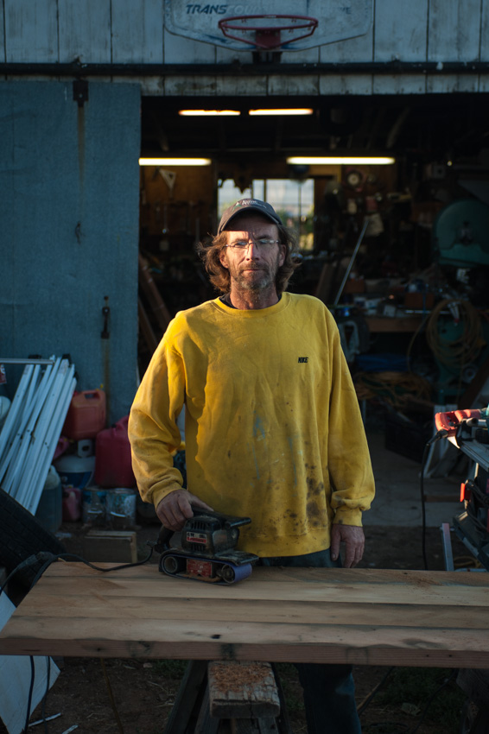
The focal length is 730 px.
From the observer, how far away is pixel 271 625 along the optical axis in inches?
76.5

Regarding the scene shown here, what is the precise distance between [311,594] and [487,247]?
7.25 metres

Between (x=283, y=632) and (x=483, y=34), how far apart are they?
5162 mm

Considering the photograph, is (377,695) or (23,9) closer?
(377,695)

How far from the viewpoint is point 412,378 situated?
8750 millimetres

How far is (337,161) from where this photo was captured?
39.7ft

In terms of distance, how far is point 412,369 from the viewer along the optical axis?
9.10 meters

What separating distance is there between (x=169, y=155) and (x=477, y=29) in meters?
7.34

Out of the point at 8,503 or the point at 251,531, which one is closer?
the point at 251,531

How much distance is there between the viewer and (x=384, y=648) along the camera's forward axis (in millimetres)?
1842

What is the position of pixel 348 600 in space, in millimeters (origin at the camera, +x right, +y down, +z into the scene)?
(302, 677, 2125)

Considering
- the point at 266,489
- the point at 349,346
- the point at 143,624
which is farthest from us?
the point at 349,346

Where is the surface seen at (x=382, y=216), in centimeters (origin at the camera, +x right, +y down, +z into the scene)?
(229, -250, 1218)

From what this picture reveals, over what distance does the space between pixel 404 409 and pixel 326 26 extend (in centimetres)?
437

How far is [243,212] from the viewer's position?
2.51 meters

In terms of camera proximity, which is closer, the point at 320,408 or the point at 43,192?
the point at 320,408

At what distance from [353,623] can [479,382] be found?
19.5 ft

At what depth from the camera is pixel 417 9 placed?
5.55 metres

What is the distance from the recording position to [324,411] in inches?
101

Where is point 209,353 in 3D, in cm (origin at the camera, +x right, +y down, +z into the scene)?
(-12, -4, 245)

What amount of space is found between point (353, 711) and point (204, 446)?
97 cm

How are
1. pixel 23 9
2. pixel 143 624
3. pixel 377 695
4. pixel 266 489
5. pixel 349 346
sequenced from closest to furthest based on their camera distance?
pixel 143 624, pixel 266 489, pixel 377 695, pixel 23 9, pixel 349 346

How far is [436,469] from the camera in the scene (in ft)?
22.0
